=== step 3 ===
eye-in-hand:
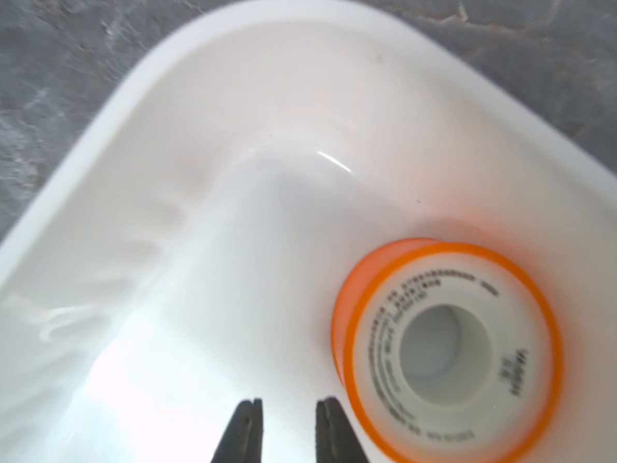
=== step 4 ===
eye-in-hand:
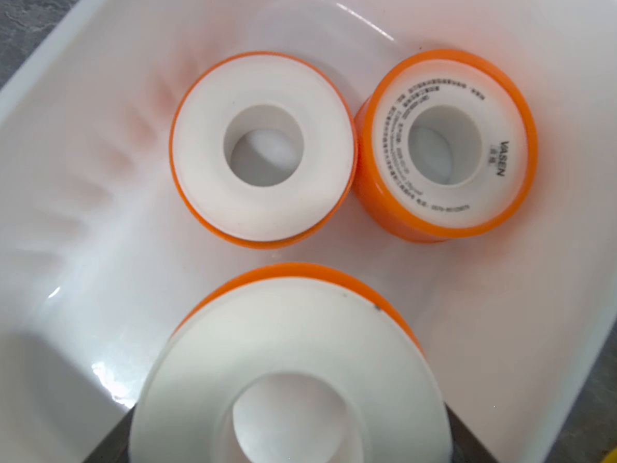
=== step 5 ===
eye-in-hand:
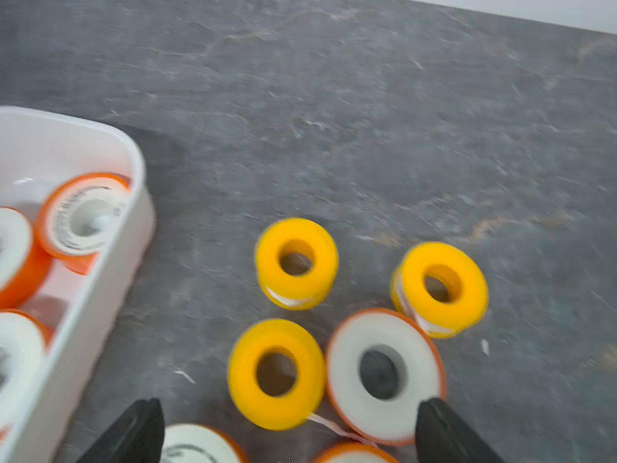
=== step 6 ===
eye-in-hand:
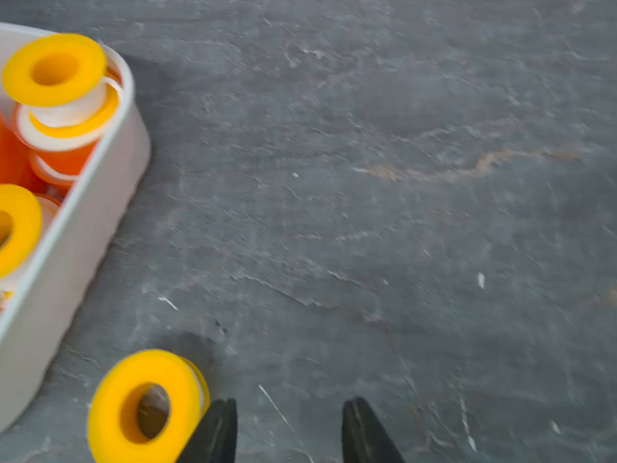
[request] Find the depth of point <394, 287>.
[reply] 235 mm.
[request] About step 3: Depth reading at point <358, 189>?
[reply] 137 mm.
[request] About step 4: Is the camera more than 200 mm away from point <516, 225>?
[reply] No.
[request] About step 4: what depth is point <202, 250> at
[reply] 149 mm.
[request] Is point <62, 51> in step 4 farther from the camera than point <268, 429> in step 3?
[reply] No.
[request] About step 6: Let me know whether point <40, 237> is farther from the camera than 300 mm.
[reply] No.
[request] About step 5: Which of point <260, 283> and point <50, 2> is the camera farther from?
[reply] Point <50, 2>.
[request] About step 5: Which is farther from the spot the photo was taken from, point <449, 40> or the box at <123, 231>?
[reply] Point <449, 40>.
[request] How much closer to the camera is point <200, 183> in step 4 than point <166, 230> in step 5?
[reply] 152 mm.
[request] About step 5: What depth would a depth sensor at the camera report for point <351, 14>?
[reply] 416 mm.
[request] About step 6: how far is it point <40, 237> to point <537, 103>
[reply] 368 mm.
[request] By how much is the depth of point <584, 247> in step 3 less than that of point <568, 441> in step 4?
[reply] 68 mm.
